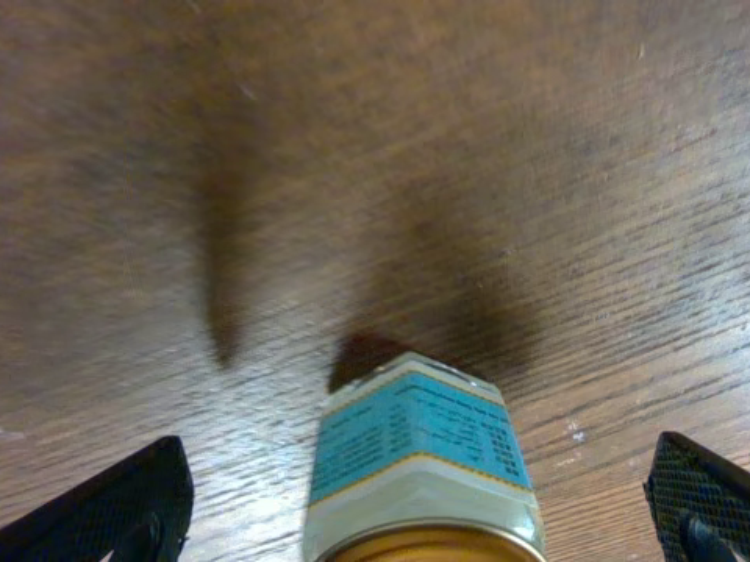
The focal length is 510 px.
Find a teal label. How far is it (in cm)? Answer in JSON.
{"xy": [417, 419], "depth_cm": 8.6}
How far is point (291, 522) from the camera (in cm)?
12.8
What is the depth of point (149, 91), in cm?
8.0
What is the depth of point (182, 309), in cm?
9.8
